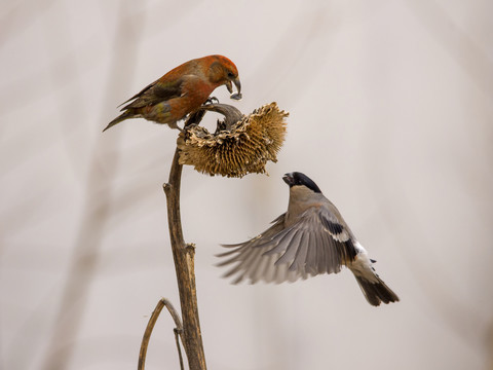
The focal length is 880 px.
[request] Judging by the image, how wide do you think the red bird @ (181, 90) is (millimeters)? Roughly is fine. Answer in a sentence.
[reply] The red bird @ (181, 90) has a width of 50 mm.
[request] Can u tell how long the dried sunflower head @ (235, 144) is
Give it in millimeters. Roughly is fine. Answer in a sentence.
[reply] The overall length of the dried sunflower head @ (235, 144) works out to 112 mm.
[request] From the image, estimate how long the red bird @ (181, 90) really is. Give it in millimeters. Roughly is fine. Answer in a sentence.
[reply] The physical length of the red bird @ (181, 90) comes to roughly 159 mm.
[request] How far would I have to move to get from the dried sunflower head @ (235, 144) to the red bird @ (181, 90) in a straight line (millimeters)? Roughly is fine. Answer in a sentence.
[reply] From the dried sunflower head @ (235, 144) to the red bird @ (181, 90) it is 98 mm.
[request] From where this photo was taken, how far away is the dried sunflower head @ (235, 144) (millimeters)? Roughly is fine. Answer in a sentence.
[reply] The dried sunflower head @ (235, 144) has a depth from the camera of 900 mm.
